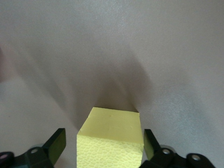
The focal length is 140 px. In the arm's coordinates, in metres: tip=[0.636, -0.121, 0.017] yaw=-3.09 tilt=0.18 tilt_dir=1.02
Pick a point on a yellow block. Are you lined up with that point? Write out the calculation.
Yellow block: at (111, 139)
Where the gripper would land: (104, 136)
Offset right in the picture: about 0.013 m
Offset up in the picture: about 0.024 m (measured in the arm's xy plane; from this camera angle, the point appears below the landing spot)
Picture right, in the arm's axes = (cos(yaw), sin(yaw)) = (cos(-3.09), sin(-3.09)) = (-0.999, -0.052)
Picture up, in the arm's axes = (-sin(yaw), cos(yaw)) = (0.052, -0.999)
Move = offset right * picture right + offset up * picture up = 0.013 * (-0.999, -0.052) + 0.024 * (0.052, -0.999) = (-0.012, -0.025) m
New position = tip + move = (0.636, -0.121) + (-0.012, -0.025) = (0.624, -0.146) m
Length of the move = sqrt((-0.012)^2 + (-0.025)^2) = 0.028 m
Lined up (within 0.02 m)? 0.028 >= 0.02, so no
